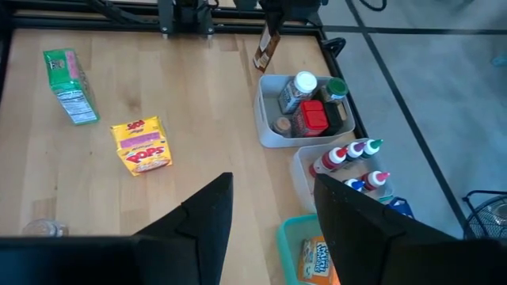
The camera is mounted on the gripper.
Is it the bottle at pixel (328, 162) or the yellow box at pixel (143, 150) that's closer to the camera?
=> The closer one is the yellow box.
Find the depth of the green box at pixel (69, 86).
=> I'd estimate 15.1 inches.
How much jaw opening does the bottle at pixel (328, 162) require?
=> Looks like 1.5 inches.
